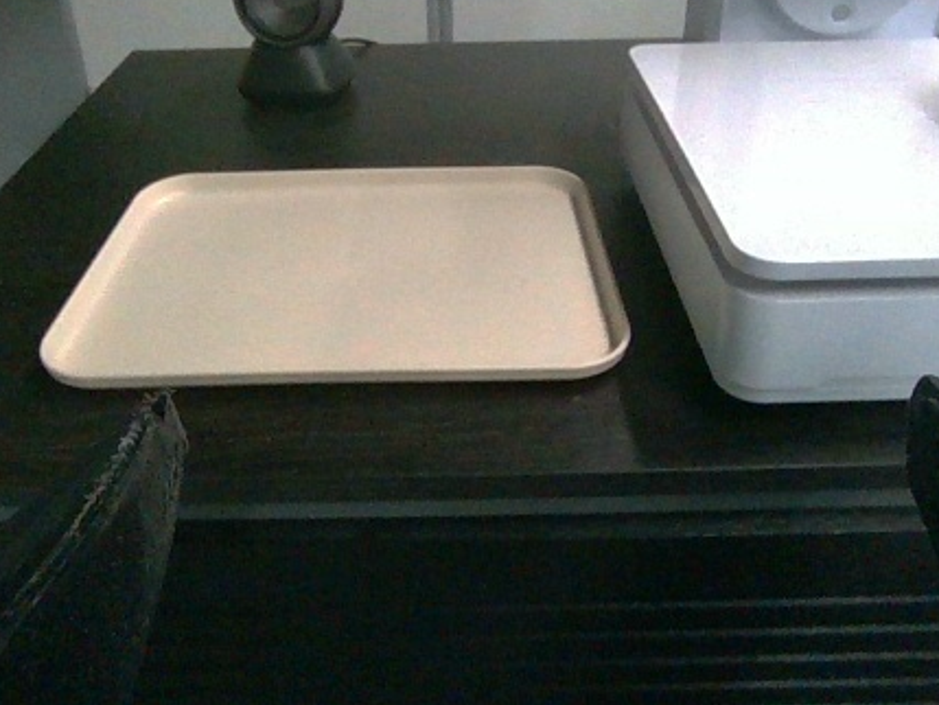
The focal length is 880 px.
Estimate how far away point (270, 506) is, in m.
0.384
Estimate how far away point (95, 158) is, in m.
0.675
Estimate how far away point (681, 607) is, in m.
0.411
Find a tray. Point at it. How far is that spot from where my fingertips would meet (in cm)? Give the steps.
Where the fingertips would meet: at (538, 434), depth ~ 10.0 cm
Tray: at (311, 272), depth ~ 52.4 cm
Forward = object depth - fingertip depth = 52.4 - 10.0 = 42.4 cm
Right of the fingertips ~ -9.8 cm
Down from the fingertips ~ -0.1 cm
Straight-line distance = sqrt(forward**2 + right**2 + down**2) = sqrt(42.4**2 + (-9.8)**2 + (-0.1)**2) = 43.5 cm
